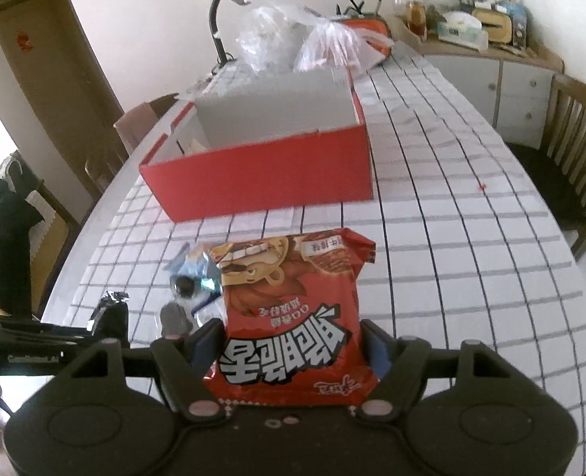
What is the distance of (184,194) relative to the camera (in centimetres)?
35.0

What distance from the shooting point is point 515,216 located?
0.898 feet

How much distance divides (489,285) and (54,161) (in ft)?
8.046

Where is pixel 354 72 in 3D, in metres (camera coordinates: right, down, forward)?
(0.139, -0.380, 0.583)

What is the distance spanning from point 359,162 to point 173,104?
2.808 feet

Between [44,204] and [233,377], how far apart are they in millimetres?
2055

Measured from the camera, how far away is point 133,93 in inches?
43.44

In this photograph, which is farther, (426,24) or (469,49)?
(426,24)

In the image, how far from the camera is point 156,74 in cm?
104.2

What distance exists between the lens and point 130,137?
0.838m

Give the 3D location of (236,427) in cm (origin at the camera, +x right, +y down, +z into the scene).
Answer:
(-1.1, 3.7, 4.8)

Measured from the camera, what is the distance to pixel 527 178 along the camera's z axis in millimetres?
305

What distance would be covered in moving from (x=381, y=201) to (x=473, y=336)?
18.8 centimetres

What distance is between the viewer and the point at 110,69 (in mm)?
992

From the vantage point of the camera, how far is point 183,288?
0.306 meters

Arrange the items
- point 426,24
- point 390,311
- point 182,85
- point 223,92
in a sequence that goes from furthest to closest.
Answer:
point 182,85, point 426,24, point 223,92, point 390,311

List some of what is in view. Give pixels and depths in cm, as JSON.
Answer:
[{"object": "red chip bag", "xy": [294, 310], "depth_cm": 12.1}]

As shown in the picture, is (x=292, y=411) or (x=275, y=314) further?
(x=275, y=314)
